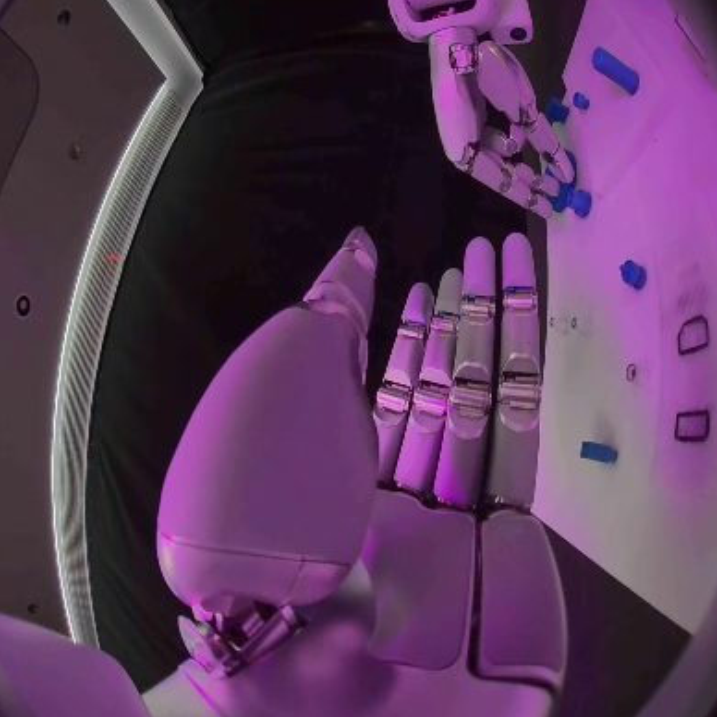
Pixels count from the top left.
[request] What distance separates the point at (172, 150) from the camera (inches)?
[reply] 37.6 in
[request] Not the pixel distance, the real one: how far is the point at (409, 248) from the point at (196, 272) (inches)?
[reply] 28.5 in
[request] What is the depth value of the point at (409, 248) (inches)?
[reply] 24.3 in
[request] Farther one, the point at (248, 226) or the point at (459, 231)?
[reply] the point at (248, 226)
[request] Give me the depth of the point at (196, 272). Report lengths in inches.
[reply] 30.0 in
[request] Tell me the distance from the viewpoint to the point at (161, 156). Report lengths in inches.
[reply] 37.5 in
